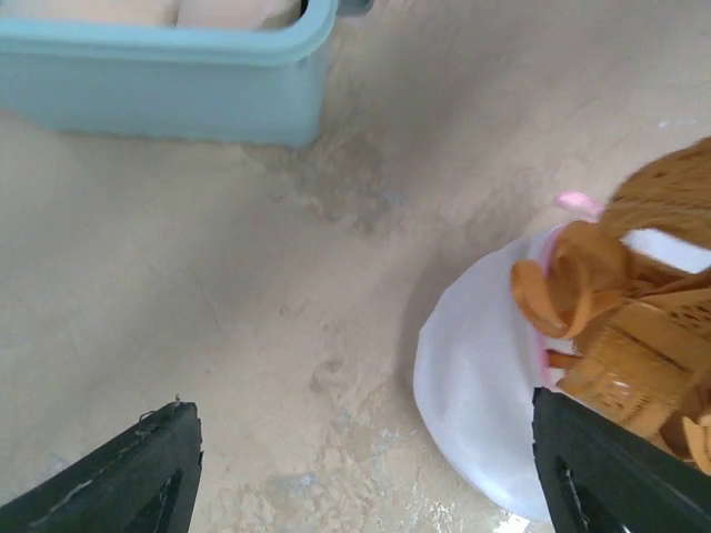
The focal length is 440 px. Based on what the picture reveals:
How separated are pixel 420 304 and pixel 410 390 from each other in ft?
0.210

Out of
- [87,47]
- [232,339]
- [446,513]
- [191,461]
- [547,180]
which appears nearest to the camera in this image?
[191,461]

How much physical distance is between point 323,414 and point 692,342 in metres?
0.238

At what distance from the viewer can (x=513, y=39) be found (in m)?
0.391

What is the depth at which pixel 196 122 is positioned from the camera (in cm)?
32.8

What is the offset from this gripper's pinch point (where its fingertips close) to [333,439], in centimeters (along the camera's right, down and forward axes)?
(-1.8, 8.9, 21.5)

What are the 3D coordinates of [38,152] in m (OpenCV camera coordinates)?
(-0.278, -0.101, 0.374)

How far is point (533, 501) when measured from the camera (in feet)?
0.772

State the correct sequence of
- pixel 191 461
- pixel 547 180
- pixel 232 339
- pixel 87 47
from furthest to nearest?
pixel 547 180
pixel 232 339
pixel 87 47
pixel 191 461

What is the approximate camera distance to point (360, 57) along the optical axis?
39.0 centimetres

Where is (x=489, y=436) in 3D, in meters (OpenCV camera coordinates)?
(0.074, 0.095, 0.242)

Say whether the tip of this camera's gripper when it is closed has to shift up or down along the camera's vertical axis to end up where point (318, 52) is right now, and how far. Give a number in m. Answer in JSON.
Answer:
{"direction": "up", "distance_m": 0.165}

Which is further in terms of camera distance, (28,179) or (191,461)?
(28,179)

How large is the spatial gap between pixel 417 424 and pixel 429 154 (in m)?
0.215

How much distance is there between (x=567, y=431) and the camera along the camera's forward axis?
0.250 feet

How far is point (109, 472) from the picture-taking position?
0.068 metres

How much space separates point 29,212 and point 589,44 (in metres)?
0.510

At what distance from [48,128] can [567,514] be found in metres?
0.461

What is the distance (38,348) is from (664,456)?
0.399 metres

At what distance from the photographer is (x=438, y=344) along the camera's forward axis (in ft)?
0.908

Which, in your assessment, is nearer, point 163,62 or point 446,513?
point 163,62

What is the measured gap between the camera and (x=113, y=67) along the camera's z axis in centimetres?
25.3

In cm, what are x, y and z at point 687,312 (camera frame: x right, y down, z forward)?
(10.2, 1.4, 13.3)

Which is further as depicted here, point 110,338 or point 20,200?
point 20,200

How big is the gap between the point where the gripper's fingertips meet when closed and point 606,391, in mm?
98

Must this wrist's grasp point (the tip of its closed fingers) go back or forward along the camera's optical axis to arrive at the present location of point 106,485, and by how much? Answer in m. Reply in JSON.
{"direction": "back", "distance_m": 0.031}

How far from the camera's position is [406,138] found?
36.8 centimetres
